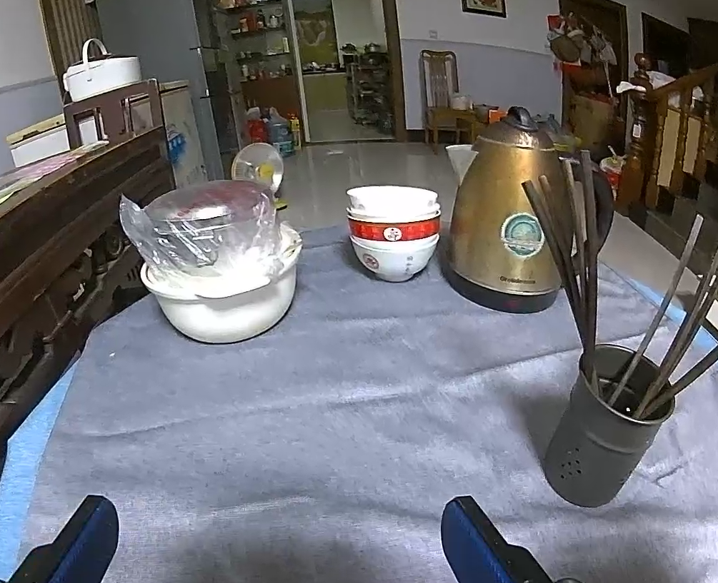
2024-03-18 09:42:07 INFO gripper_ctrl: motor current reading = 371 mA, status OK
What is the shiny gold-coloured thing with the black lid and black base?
It is an electric kettle.

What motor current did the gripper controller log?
371 mA

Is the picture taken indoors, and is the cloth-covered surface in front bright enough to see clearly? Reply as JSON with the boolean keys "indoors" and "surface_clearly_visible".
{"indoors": true, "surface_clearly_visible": true}

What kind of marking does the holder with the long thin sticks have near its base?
It has a small cluster of round holes near the bottom.

Pick the nearer of the spot at pixel [609, 176] and the brass-coloured kettle @ [509, 227].
The brass-coloured kettle @ [509, 227].

